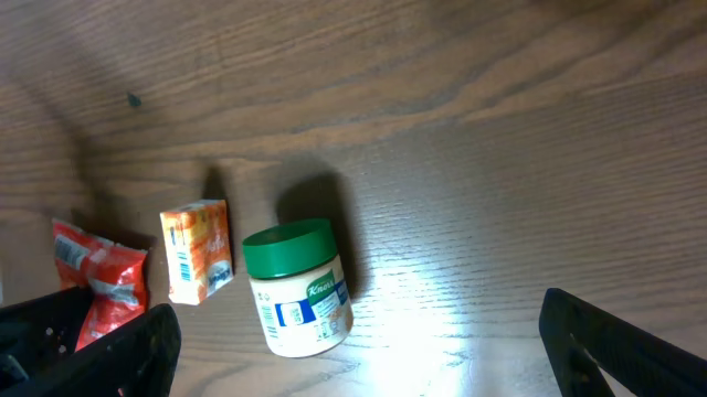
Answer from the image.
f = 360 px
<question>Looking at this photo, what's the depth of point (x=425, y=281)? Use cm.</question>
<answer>About 27.3 cm.</answer>
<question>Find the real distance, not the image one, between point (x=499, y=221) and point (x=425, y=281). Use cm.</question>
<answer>Somewhere around 7.1 cm.</answer>
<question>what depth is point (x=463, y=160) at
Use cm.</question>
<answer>Looks like 24.8 cm.</answer>
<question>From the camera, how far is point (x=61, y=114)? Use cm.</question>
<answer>34.1 cm, roughly.</answer>
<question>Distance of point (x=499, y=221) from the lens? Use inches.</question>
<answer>About 9.8 in.</answer>
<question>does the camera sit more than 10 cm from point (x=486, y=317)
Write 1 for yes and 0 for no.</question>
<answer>1</answer>
